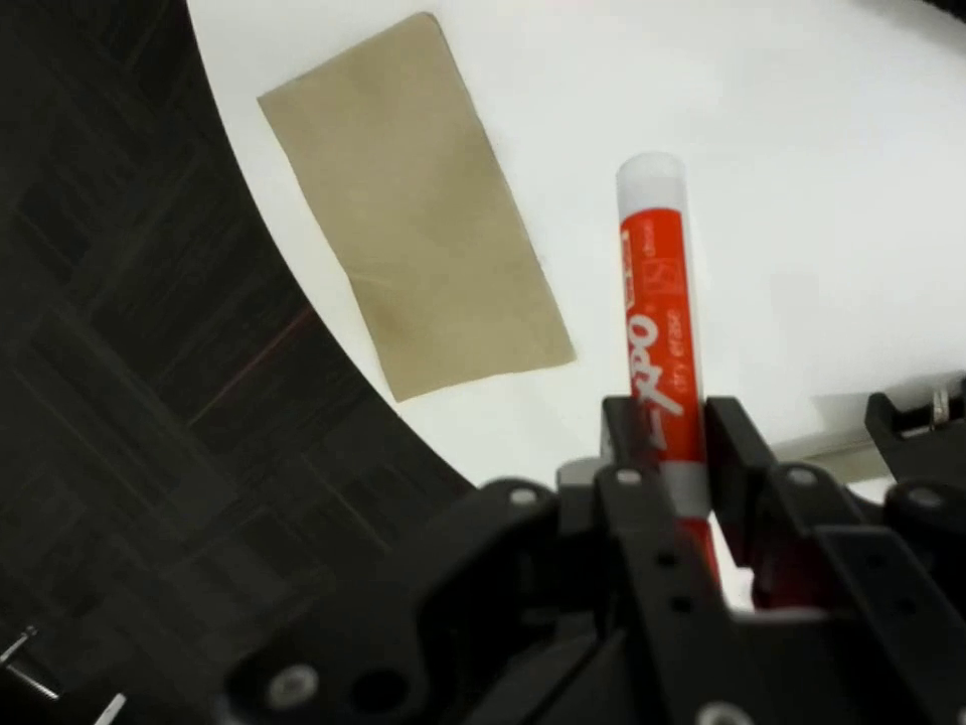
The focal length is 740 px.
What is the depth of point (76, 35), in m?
1.23
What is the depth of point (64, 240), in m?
1.48
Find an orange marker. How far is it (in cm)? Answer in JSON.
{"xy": [661, 312], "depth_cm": 16.8}
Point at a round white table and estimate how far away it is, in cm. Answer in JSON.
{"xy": [782, 232], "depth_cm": 28.3}
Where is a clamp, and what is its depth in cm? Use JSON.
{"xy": [951, 442], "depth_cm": 27.6}
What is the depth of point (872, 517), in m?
0.12
